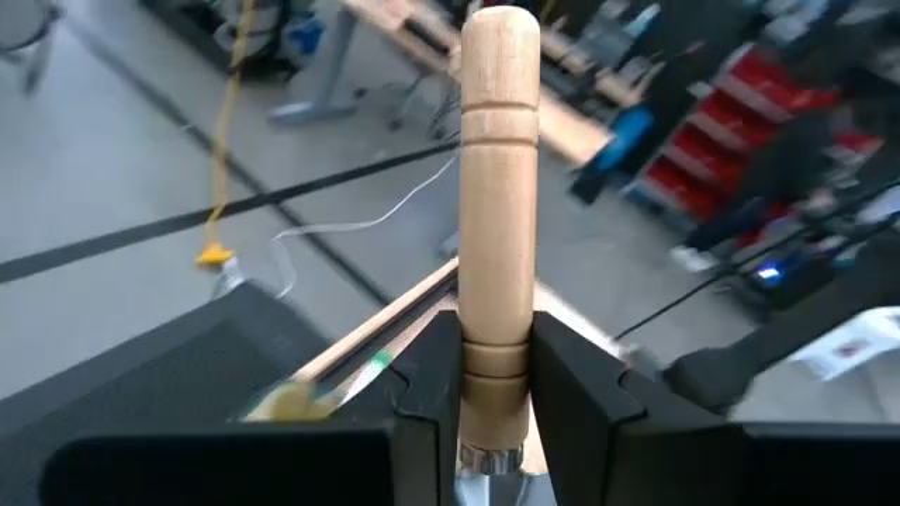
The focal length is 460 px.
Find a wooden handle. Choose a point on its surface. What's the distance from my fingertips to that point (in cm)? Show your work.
Where the fingertips would meet: at (495, 336), depth ≈ 11.0 cm
Wooden handle: at (501, 33), depth ≈ 8.7 cm
Forward = object depth − fingertip depth = 8.7 − 11.0 = -2.3 cm
Right of the fingertips ≈ -0.1 cm
Down from the fingertips ≈ -6.2 cm
Distance = √(forward² + right² + down²) = √((-2.3)² + (-0.1)² + (-6.2)²) = 6.6 cm
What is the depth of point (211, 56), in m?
2.635
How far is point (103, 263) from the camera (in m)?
1.399
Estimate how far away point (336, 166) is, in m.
2.433
